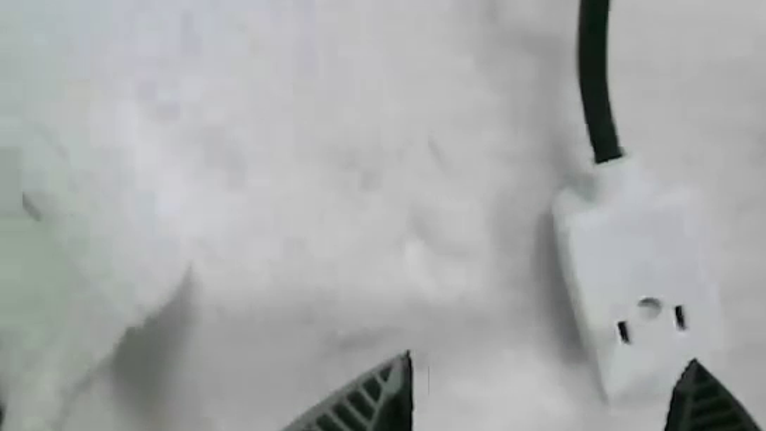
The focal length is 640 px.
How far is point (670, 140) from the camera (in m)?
0.13
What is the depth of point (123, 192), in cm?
13.7
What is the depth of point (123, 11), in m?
0.12
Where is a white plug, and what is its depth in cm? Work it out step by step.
Pixel: (634, 262)
Opposite edges: (570, 292), (704, 262)
Apparent size = √((704 − 570)² + (292 − 262)²) = 137 px
Actual size ≈ 3.0 cm
Distance from the camera = focal length × actual size / apparent size = 640 × 3.0 / 137 = 14.0 cm
